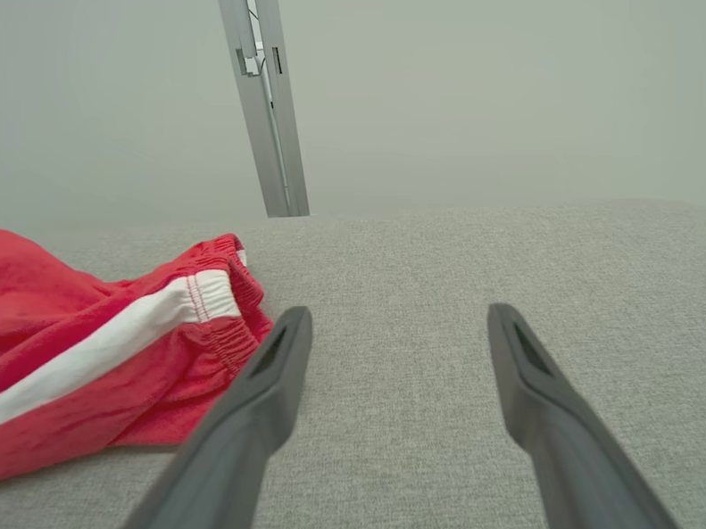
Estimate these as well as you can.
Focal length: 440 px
Kindly provide the distance between the spot at pixel (522, 487) and the spot at pixel (574, 0).
A: 65.6cm B: 43.2cm
A: 65.6cm
Let me know the depth of the spot at pixel (124, 452).
A: 39.6cm B: 21.6cm
B: 21.6cm
How far into the scene is the spot at pixel (522, 487), counting from the camera?
A: 37.5cm B: 12.7cm C: 18.3cm D: 26.2cm
C: 18.3cm
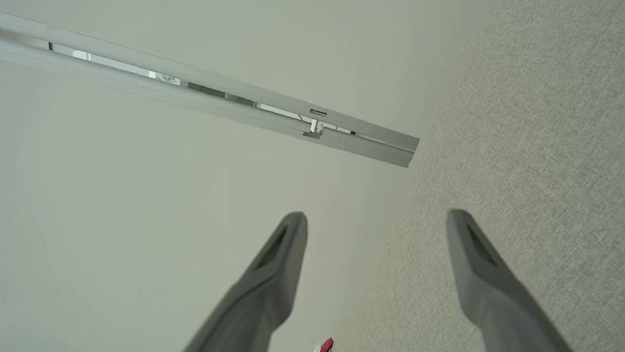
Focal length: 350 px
Kindly provide the distance between the spot at pixel (528, 48) and the spot at pixel (512, 46).
A: 2.5cm B: 1.4cm C: 4.4cm
A: 2.5cm
Let me know the depth of the spot at pixel (378, 8).
A: 16.7cm B: 63.9cm C: 32.7cm
B: 63.9cm
How far into the scene is the spot at pixel (401, 304), counting from the camera?
A: 70.5cm B: 34.1cm
B: 34.1cm
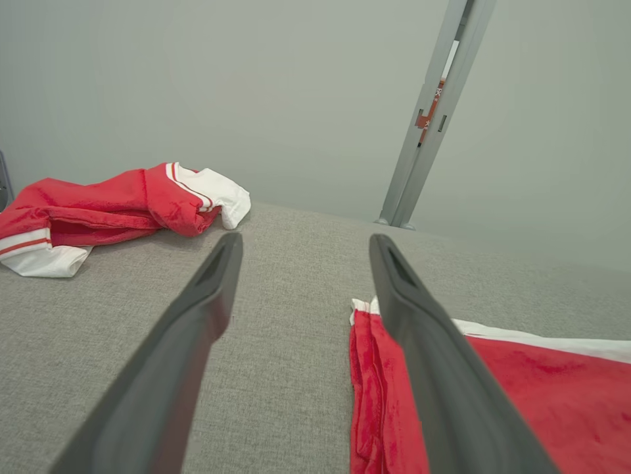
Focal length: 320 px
Kindly provide the distance between the spot at pixel (175, 426) and the spot at pixel (340, 87).
A: 129.4cm B: 466.0cm C: 68.2cm D: 245.6cm
C: 68.2cm
Let me know the depth of the spot at pixel (265, 368).
A: 41.0cm B: 23.0cm C: 73.1cm
B: 23.0cm
How far into the scene is the spot at pixel (508, 158), counting from the camera?
A: 31.4cm B: 20.9cm C: 47.1cm D: 70.7cm
D: 70.7cm
